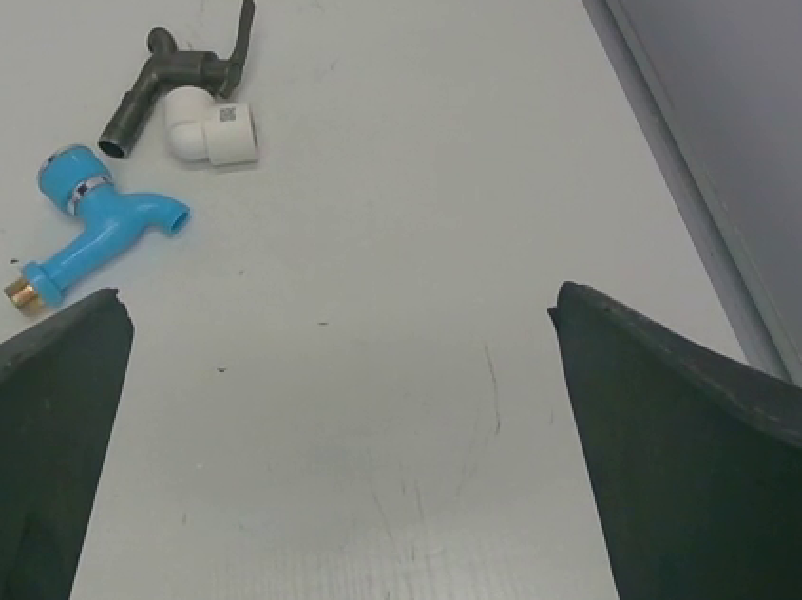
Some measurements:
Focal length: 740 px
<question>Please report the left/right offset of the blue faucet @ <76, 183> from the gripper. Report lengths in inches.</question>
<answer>left: 6.2</answer>
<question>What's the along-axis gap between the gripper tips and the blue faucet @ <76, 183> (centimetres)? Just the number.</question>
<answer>20.5</answer>
